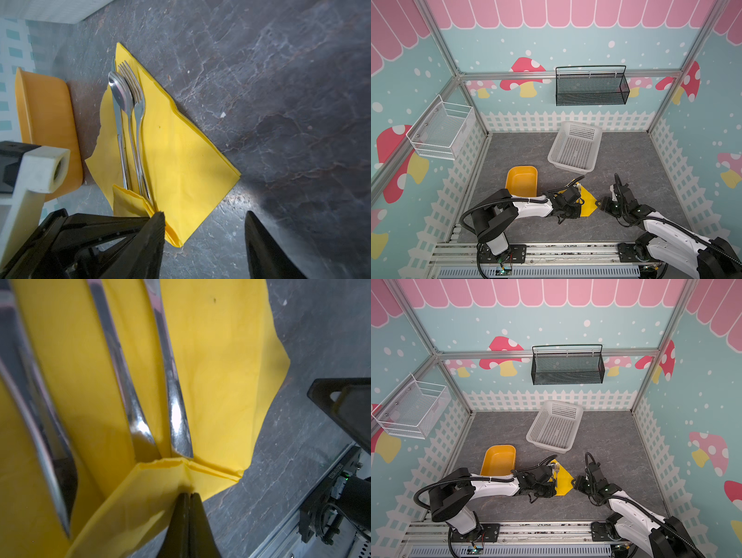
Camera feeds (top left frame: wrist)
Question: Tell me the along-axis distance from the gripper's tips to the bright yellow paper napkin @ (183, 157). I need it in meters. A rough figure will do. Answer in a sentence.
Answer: The approach depth from the fingertips to the bright yellow paper napkin @ (183, 157) is about 0.05 m.

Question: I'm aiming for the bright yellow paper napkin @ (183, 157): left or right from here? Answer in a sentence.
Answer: For alignment with the bright yellow paper napkin @ (183, 157), the direction of travel is left.

